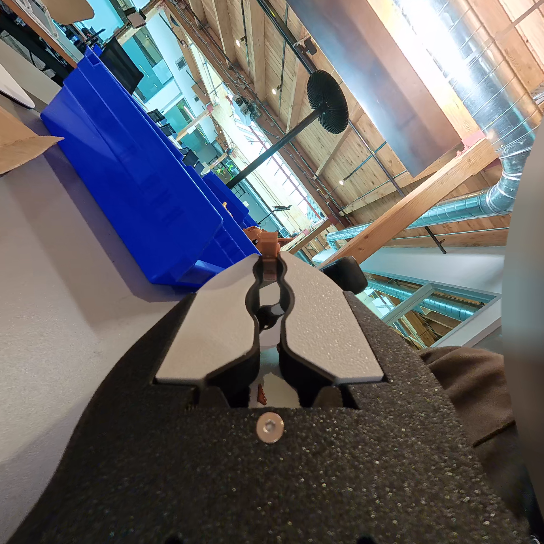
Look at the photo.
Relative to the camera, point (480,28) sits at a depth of 135.3 cm.
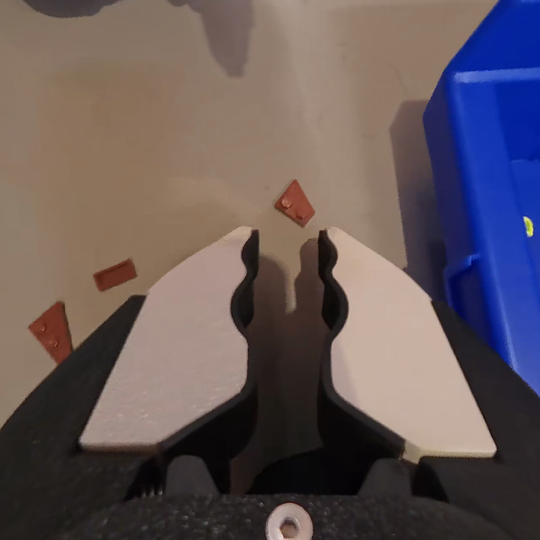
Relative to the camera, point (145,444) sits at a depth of 6.5 cm.
